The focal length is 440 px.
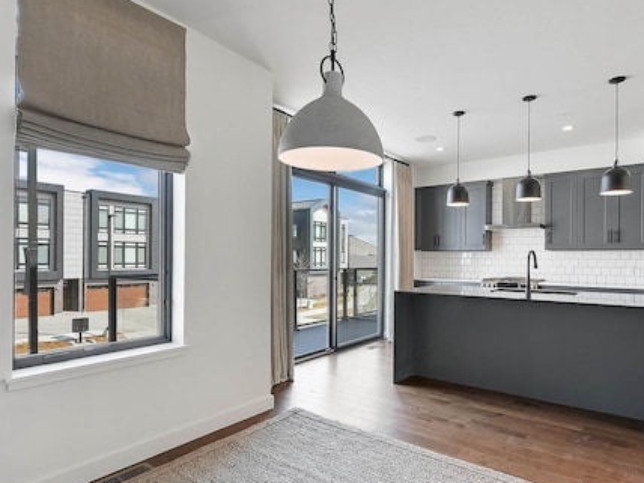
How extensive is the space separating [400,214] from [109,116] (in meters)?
4.63

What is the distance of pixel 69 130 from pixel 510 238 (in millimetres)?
5741

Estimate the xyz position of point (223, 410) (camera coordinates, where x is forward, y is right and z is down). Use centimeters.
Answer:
(327, -72, 125)

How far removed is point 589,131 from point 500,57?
2512 millimetres

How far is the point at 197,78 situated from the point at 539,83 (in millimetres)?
2811

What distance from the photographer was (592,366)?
330 cm

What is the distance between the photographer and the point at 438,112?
4.60 m

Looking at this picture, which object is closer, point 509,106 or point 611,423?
point 611,423

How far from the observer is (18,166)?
98.7 inches

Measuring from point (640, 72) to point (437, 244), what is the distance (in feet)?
12.6

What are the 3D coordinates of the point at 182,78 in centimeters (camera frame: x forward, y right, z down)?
(308, -90, -106)

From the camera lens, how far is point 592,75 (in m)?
3.58

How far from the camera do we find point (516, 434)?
2970mm

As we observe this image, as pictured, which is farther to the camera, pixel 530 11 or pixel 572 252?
pixel 572 252

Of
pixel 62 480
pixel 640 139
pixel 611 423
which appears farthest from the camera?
pixel 640 139

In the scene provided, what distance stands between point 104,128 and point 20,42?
0.51 m

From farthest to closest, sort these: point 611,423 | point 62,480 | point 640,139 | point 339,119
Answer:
point 640,139 → point 611,423 → point 62,480 → point 339,119

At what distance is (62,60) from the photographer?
2528 millimetres

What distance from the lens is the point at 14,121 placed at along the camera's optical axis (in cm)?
238

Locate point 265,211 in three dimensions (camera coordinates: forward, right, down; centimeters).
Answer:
(361, -43, -23)

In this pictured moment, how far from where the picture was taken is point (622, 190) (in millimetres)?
3725

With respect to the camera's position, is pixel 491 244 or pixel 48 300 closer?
pixel 48 300

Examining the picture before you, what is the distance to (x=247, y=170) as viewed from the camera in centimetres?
349
